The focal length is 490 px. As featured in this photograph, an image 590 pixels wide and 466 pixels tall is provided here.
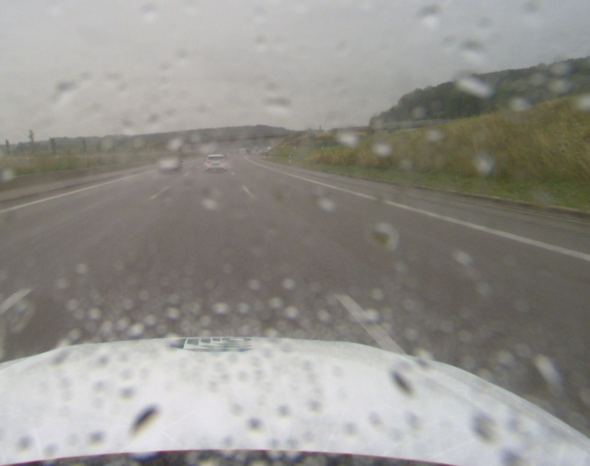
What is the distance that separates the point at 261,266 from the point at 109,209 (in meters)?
8.02

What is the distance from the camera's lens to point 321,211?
509 inches

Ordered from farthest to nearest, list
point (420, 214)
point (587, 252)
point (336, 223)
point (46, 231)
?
1. point (420, 214)
2. point (336, 223)
3. point (46, 231)
4. point (587, 252)

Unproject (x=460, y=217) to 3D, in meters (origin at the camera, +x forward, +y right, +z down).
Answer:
(11.89, 3.53, -0.43)

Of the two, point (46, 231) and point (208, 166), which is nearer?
point (46, 231)

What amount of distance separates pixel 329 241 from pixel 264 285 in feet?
10.2

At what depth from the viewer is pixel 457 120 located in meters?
34.2

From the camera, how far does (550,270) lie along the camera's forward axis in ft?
22.9

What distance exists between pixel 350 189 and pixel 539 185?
6.35 meters

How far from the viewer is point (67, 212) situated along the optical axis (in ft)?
40.9

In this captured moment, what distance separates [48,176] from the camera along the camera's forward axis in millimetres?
19776

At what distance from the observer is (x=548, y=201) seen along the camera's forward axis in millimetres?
14942

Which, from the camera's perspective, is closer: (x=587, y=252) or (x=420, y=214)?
(x=587, y=252)

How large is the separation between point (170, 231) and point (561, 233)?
23.4ft

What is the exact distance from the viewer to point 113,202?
587 inches

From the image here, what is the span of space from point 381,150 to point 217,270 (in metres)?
33.4

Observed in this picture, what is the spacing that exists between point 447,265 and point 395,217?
15.6 ft

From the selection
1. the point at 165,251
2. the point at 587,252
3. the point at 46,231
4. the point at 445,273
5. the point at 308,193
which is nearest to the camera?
the point at 445,273

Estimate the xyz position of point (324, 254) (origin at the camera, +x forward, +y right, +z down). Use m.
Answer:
(7.55, 0.36, 0.29)

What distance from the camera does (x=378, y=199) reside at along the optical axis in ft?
54.0

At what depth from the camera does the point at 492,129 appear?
27.1m

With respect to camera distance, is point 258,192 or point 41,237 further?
point 258,192

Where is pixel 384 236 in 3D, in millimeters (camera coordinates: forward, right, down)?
(9164, 1461, 18)
